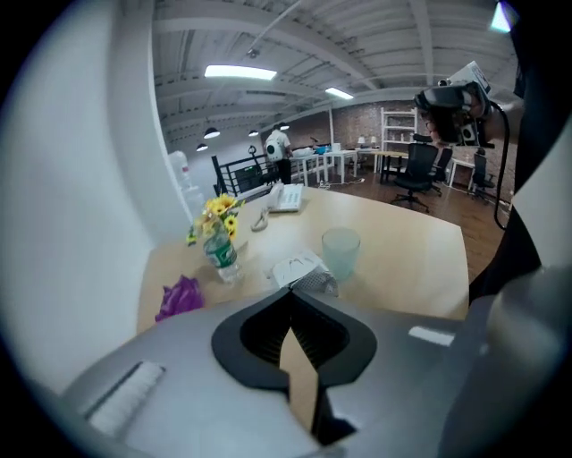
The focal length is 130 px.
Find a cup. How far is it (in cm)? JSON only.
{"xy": [340, 242], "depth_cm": 26.9}
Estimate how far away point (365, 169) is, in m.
4.201
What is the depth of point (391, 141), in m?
3.092
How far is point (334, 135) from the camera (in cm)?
444.3
